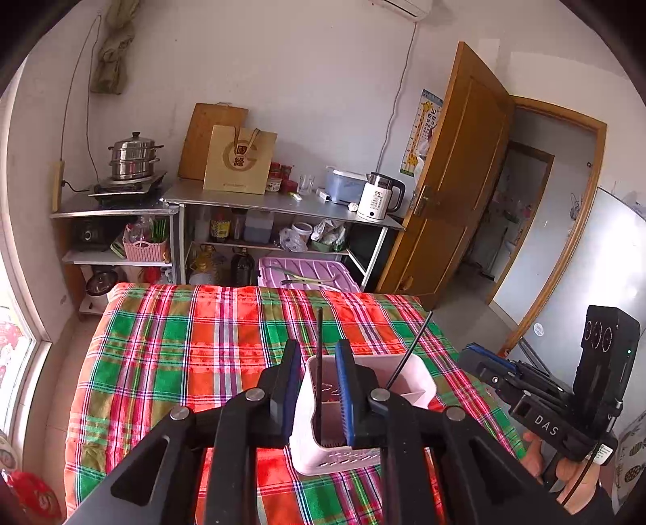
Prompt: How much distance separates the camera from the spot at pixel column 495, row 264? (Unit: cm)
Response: 333.5 centimeters

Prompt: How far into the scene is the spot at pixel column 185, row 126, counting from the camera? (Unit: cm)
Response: 102.1 centimeters

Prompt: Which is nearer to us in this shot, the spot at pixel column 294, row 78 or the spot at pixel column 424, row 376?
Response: the spot at pixel column 424, row 376

